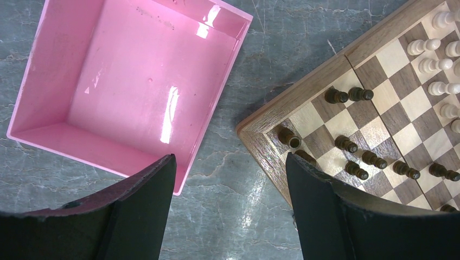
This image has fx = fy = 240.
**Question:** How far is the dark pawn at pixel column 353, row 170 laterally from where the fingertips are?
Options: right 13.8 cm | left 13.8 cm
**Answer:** right 13.8 cm

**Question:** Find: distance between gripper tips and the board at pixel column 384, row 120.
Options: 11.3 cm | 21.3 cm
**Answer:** 21.3 cm

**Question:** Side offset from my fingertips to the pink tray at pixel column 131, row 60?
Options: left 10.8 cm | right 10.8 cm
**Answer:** left 10.8 cm

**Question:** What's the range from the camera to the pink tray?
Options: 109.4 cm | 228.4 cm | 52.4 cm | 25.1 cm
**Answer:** 25.1 cm

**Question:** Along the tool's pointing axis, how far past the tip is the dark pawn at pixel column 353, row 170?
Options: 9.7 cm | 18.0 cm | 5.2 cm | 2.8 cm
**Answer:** 5.2 cm

